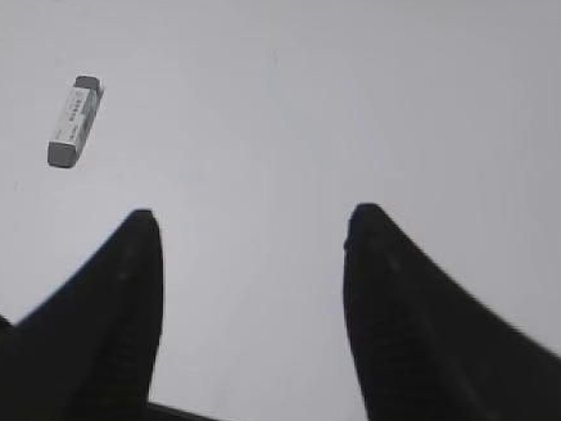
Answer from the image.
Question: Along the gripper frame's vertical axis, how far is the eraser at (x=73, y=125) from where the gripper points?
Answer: Move the gripper 8.3 centimetres down.

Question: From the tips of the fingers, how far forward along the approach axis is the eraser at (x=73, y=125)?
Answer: The eraser at (x=73, y=125) is 24.9 centimetres ahead.

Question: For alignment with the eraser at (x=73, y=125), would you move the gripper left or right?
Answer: Left.

